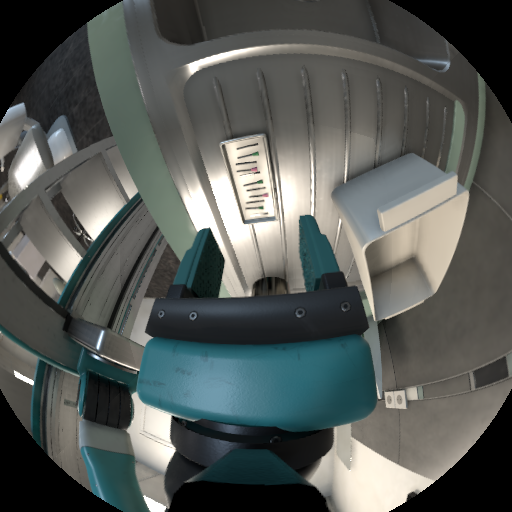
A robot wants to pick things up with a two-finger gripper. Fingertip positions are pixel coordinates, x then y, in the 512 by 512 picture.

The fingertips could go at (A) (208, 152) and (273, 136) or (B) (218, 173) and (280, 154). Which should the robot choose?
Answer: B

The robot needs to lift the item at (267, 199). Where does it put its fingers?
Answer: [[223, 187], [282, 177]]

